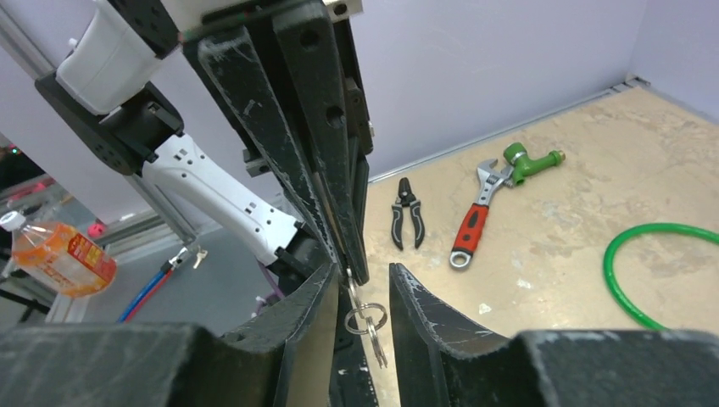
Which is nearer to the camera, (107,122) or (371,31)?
(107,122)

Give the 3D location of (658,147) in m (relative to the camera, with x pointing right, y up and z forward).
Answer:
(0.512, 0.107, 0.638)

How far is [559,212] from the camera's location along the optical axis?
596mm

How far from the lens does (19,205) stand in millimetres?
1103

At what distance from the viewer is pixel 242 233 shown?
0.472 metres

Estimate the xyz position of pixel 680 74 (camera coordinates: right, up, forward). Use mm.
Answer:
(613, 262, 710)

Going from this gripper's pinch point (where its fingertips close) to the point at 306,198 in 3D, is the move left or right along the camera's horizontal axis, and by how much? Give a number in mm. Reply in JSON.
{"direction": "left", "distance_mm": 26}

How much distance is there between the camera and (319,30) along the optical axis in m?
0.143

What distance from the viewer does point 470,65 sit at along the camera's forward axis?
720mm

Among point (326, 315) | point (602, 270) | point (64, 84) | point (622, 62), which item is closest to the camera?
point (326, 315)

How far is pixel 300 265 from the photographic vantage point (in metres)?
0.477

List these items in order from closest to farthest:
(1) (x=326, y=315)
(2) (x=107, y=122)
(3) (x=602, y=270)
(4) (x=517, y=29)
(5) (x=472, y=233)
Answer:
(1) (x=326, y=315)
(2) (x=107, y=122)
(3) (x=602, y=270)
(5) (x=472, y=233)
(4) (x=517, y=29)

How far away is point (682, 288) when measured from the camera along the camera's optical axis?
18.41 inches

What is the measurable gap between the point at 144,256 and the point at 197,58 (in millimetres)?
761

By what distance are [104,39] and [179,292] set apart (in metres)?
0.497

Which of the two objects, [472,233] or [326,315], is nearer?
[326,315]

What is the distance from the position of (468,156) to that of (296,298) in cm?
69.8

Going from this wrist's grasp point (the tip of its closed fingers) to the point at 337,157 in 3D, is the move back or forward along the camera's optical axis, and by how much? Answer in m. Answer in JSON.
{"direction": "forward", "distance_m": 0.019}

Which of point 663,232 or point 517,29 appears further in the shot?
point 517,29

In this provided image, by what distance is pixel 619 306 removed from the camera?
1.551 ft

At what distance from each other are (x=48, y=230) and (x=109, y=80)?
0.472 meters

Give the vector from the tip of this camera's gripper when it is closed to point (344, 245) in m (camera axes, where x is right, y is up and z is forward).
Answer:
(-0.008, 0.008, 0.028)

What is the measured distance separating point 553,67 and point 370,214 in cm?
49.6

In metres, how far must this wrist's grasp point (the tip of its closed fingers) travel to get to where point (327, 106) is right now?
0.073

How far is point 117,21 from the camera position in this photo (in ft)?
0.895

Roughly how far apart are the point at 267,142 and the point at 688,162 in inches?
28.54

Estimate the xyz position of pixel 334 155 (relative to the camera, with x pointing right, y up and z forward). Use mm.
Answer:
(-14, 24, 166)
